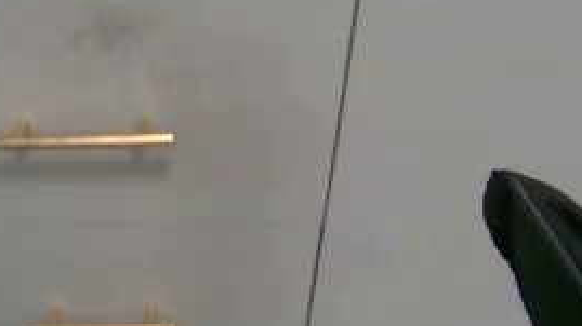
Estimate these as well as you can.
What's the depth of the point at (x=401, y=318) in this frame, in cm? 81.7
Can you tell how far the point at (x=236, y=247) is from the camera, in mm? 698
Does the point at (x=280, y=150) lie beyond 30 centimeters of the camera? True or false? true
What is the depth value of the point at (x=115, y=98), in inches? 22.0
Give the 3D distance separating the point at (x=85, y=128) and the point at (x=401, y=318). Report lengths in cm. 43.0
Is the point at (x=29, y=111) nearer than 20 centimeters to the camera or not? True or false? false
